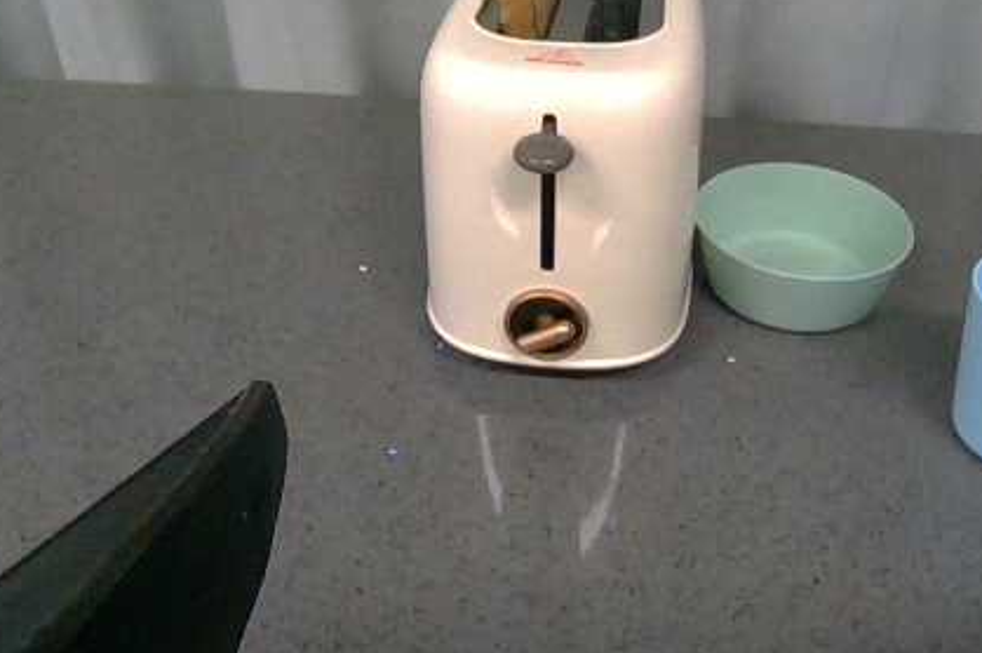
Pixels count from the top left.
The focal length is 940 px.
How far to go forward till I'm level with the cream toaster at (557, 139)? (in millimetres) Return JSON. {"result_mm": 261}
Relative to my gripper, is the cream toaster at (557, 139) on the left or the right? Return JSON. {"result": "left"}
